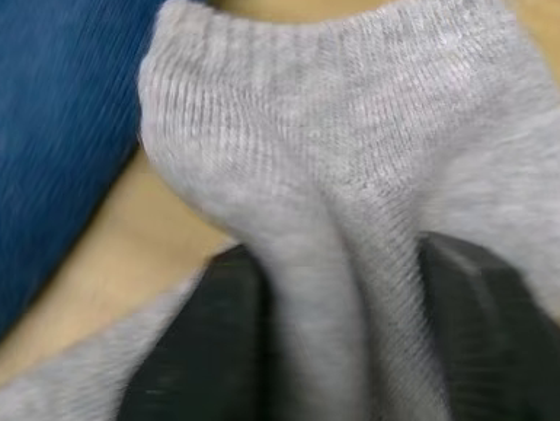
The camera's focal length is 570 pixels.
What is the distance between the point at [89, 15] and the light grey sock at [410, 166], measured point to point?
Approximately 2.8 inches
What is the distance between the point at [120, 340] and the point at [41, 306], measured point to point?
Approximately 1.0 inches
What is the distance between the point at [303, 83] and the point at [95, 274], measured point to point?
Approximately 2.1 inches
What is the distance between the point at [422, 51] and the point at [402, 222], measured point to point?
Approximately 1.5 inches
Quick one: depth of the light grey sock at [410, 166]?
Approximately 4.1 inches
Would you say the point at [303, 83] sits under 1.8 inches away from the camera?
No
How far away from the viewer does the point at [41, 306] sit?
Approximately 4.2 inches
